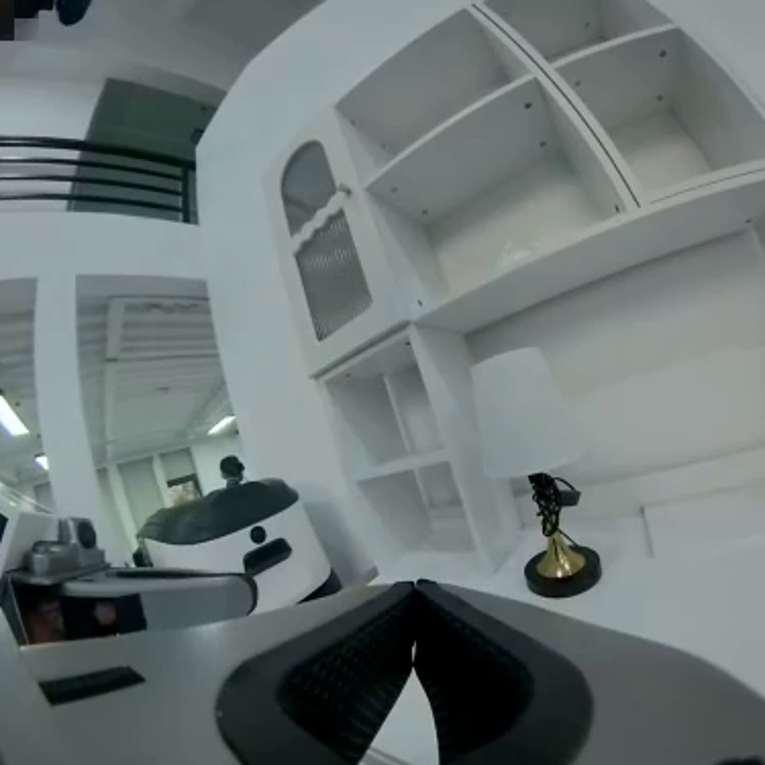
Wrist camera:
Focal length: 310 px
Input: Can you estimate how wide the smooth white shade @ (525, 419) actually is (inches)? Reply in plain English.
Output: Probably around 5.1 inches.
